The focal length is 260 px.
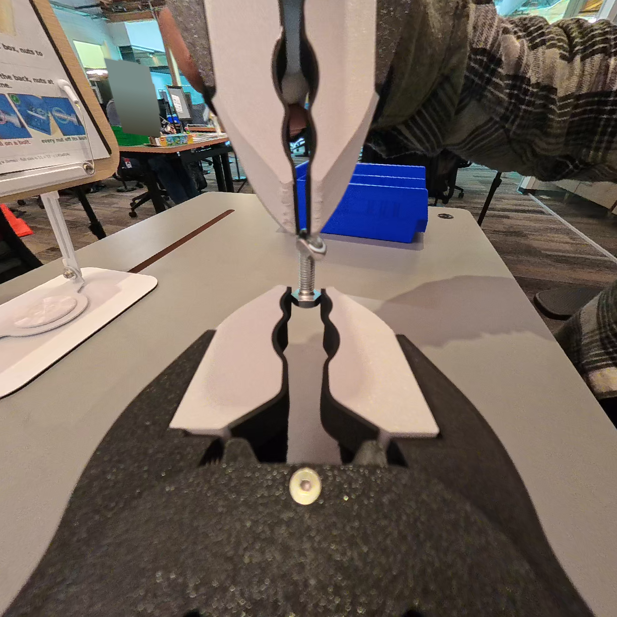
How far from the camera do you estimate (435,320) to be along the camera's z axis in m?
0.32

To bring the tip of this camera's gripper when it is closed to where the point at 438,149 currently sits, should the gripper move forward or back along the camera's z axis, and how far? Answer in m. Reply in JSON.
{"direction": "forward", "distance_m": 0.088}

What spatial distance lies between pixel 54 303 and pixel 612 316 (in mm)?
621

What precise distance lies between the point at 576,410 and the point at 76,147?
578 millimetres

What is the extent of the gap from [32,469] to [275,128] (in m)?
0.28

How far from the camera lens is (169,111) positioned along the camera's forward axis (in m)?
3.19

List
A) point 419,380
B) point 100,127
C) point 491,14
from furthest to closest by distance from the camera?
point 100,127 → point 491,14 → point 419,380

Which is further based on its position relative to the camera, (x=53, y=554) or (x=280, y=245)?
(x=280, y=245)

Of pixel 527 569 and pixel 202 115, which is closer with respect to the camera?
pixel 527 569

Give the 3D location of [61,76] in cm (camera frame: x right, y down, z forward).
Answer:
(-27.4, -25.8, 28.7)

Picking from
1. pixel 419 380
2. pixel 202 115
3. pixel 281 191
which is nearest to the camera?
pixel 419 380

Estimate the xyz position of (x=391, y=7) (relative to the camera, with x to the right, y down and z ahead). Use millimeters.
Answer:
(30, -110, 94)

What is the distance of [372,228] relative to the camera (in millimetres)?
502

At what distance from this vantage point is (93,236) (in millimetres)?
2428

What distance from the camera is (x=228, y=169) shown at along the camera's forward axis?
323.1 centimetres

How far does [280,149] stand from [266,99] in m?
0.02

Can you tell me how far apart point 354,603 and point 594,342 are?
1.166ft

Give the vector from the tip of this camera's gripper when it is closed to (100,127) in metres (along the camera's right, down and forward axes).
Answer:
(-0.263, -0.220, 0.185)

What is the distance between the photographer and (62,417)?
0.732 feet

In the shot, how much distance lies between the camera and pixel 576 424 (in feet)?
0.70

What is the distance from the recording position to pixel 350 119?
9.7cm

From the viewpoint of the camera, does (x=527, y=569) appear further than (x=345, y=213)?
No

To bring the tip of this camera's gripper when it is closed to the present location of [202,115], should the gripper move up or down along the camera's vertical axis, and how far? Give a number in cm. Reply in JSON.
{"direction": "up", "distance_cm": 256.7}

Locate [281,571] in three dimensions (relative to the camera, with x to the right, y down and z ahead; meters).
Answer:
(-0.004, 0.040, 0.040)

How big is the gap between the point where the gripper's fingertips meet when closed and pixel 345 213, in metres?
0.40

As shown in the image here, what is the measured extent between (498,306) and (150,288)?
1.577 ft

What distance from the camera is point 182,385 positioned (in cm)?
7.3
